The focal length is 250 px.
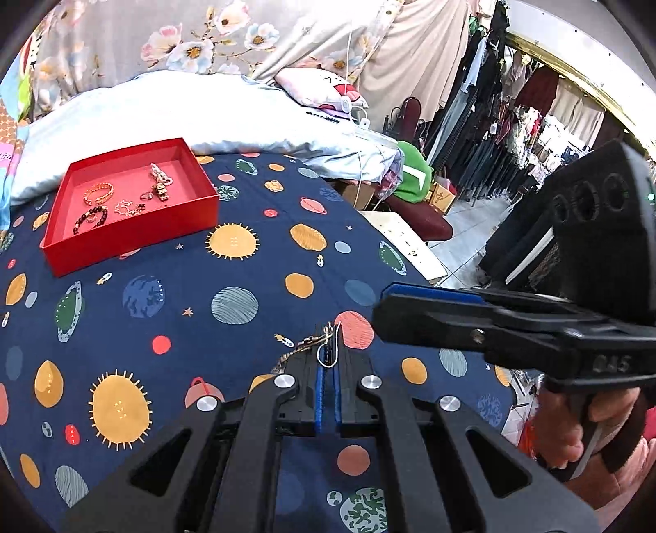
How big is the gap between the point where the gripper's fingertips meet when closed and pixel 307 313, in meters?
0.142

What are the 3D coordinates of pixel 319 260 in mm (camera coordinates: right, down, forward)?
(-11, -9, 334)

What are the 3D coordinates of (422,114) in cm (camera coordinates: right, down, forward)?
(58.1, -93.6, 126.7)

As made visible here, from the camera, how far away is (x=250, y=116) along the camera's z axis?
62.0cm

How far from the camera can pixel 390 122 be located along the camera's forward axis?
4.002ft

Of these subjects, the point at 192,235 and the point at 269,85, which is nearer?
the point at 192,235

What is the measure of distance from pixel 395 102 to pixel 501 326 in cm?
152.9

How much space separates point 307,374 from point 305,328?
172 mm

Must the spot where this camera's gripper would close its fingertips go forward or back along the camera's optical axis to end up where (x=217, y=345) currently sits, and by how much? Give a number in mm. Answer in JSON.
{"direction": "forward", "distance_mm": 80}

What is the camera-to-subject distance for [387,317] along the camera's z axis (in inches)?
3.59

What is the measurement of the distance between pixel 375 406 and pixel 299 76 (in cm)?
129.5

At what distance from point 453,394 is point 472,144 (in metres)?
3.080

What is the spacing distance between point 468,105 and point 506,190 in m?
4.021

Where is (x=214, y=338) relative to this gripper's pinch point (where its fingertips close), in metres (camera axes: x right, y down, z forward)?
(-0.107, 0.033, 0.083)

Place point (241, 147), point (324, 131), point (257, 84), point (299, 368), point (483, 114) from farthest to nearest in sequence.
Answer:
point (483, 114)
point (257, 84)
point (324, 131)
point (241, 147)
point (299, 368)

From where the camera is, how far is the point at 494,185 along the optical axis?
152.99 inches

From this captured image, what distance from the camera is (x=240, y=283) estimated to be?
26.7cm

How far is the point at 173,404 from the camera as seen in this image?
0.513 ft

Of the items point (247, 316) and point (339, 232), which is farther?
point (339, 232)

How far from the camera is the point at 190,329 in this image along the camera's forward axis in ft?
0.689

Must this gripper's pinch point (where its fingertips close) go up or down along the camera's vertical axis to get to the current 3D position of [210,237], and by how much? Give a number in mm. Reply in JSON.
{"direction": "up", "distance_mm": 72}

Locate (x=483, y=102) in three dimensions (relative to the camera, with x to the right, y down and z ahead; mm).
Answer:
(1623, -1713, 1844)

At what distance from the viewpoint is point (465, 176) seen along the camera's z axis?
281.7cm

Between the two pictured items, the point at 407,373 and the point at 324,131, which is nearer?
the point at 407,373

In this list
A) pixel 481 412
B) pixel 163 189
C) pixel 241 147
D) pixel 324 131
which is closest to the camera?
pixel 481 412

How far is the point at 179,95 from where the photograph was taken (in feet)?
2.083

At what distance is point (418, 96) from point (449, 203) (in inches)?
57.05
